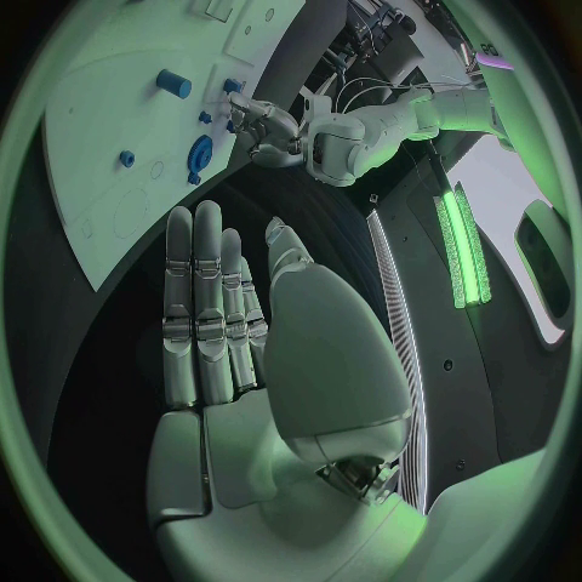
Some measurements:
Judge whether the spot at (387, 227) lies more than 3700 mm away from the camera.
nope

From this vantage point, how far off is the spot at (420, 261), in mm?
1362 mm

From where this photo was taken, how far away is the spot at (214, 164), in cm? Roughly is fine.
32 cm

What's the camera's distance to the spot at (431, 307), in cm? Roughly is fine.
108 cm

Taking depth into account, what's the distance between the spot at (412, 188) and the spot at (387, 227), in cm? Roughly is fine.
69 cm

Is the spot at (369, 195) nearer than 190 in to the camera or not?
yep

